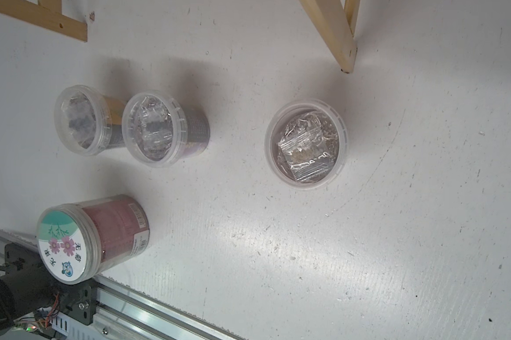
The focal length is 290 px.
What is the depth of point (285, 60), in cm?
29.2
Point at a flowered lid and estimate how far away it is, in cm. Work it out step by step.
Position in the image: (62, 247)
Endpoints: (47, 212), (76, 279)
Size in the image = √((76 - 47)² + (279 - 212)²) = 73 px
True size ≈ 7.5 cm
Depth = focal length × true size / size in the image = 290 × 7.5 / 73 = 29.8 cm
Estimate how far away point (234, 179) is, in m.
0.331
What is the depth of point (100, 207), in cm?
33.6
